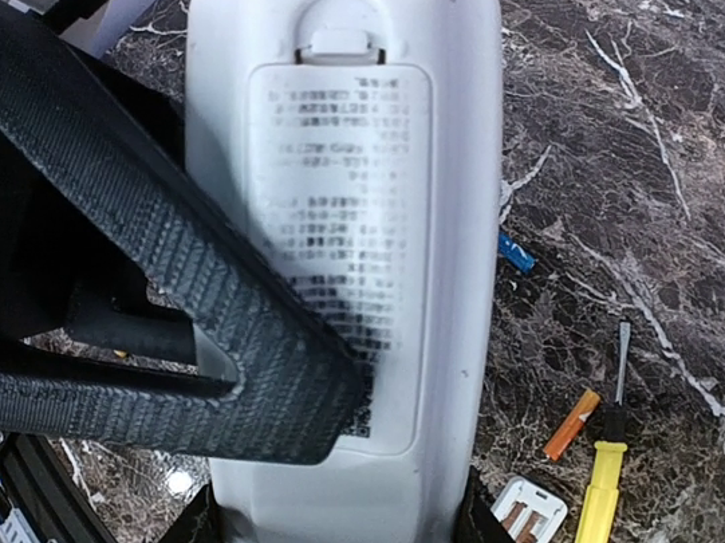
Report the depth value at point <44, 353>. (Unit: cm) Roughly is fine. That's 6 cm.
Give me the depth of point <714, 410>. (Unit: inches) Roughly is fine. It's roughly 8 in from the lens.
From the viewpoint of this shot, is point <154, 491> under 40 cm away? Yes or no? yes
